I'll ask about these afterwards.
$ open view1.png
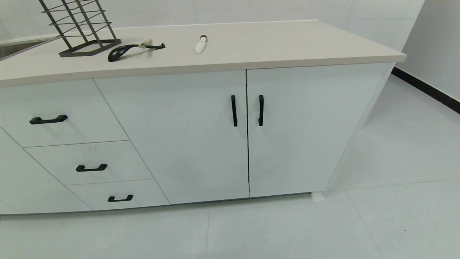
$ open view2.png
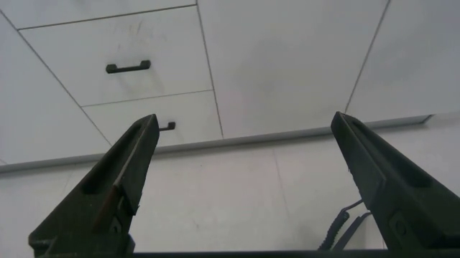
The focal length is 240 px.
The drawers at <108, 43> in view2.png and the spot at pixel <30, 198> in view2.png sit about 0.701m from each other.
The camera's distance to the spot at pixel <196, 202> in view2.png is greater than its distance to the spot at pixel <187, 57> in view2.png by 0.220m.
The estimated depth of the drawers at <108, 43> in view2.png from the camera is 0.509m.
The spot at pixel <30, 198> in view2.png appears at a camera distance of 0.833m.
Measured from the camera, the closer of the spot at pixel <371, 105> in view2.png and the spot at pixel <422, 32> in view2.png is the spot at pixel <422, 32> in view2.png.
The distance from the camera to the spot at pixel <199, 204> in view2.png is 0.768m.
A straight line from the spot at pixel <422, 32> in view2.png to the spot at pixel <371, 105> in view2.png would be 0.231m long.
